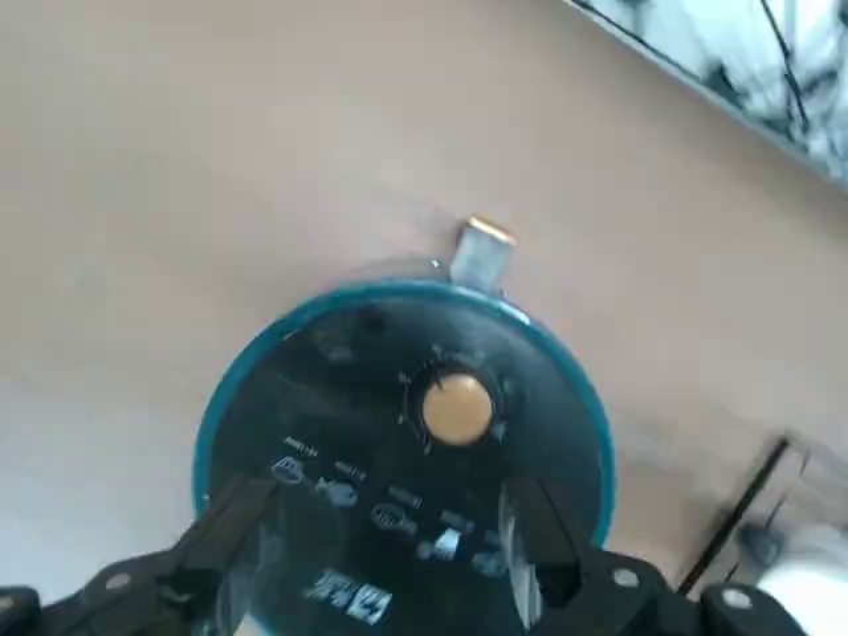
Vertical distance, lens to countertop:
50.1 cm
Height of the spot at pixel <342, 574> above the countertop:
26.2 cm
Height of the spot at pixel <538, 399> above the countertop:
26.0 cm
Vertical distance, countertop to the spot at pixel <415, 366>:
26.1 cm
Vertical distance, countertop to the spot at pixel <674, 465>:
0.0 cm
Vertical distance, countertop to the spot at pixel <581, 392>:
26.0 cm
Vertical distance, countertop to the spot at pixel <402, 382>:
26.1 cm
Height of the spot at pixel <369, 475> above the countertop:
26.1 cm
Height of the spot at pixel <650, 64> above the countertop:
0.0 cm
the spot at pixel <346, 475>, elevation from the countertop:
26.1 cm
